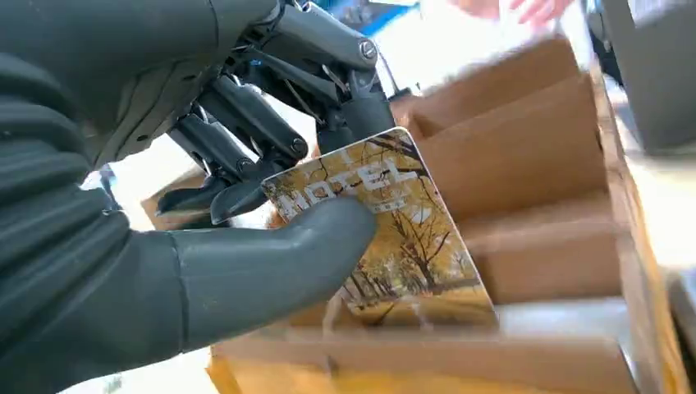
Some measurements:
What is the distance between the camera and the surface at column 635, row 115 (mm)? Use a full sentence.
The surface at column 635, row 115 lies at roughly 321mm from the camera.
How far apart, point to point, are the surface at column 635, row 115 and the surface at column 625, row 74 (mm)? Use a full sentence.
The actual distance between the surface at column 635, row 115 and the surface at column 625, row 74 is close to 42mm.
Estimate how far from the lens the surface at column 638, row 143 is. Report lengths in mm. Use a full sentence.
The picture puts the surface at column 638, row 143 at a depth of 338mm.
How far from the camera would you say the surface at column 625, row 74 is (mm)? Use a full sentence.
From where the picture was taken, the surface at column 625, row 74 is about 304mm away.
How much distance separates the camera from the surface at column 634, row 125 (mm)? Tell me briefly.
The surface at column 634, row 125 sits 330mm from the camera.
